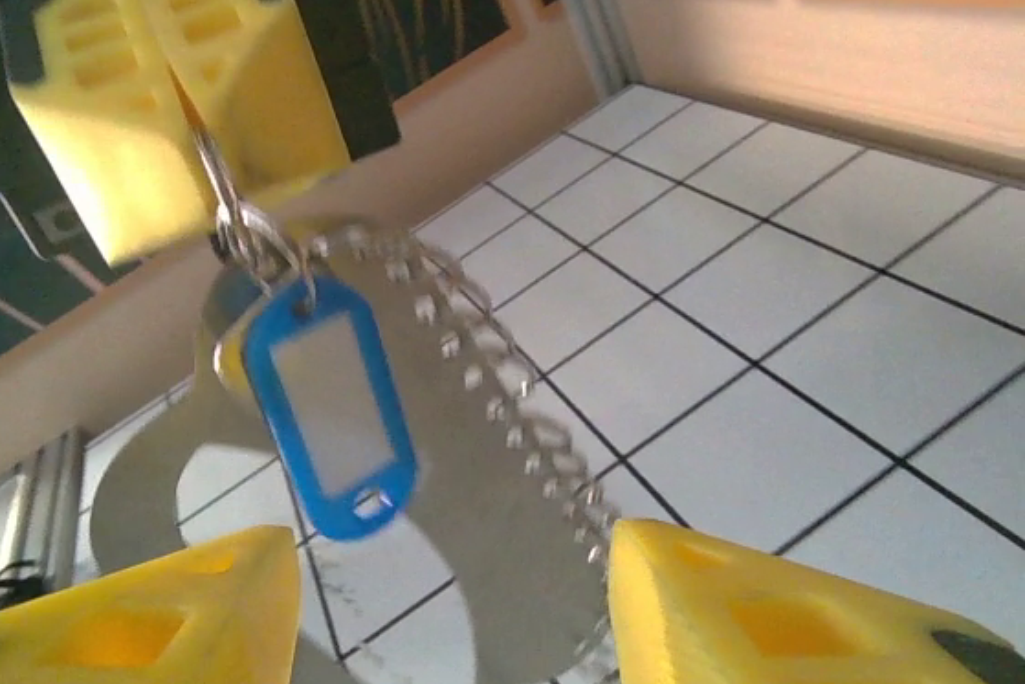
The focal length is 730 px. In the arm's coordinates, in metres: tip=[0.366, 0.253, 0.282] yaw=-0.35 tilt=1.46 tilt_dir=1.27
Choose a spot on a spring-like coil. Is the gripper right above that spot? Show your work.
Spring-like coil: pixel (411, 259)
Where the gripper would land: below the picture
Offset right in the picture ≈ 0.000 m
Offset up in the picture ≈ 0.052 m
Picture right, in the arm's axes = (cos(yaw), sin(yaw)) = (cos(-0.35), sin(-0.35)) = (0.939, -0.343)
Picture up, in the arm's axes = (-sin(yaw), cos(yaw)) = (0.343, 0.939)
Move = offset right × picture right + offset up × picture up = 0.000 × (0.939, -0.343) + 0.052 × (0.343, 0.939) = (0.018, 0.049) m
Goal = tip + move = (0.366, 0.253) + (0.018, 0.049) = (0.384, 0.302) m
Distance to move = √(0.018² + 0.049²) = 0.052 m
Lined up (within 0.02 m)? 0.052 ≥ 0.02, so no
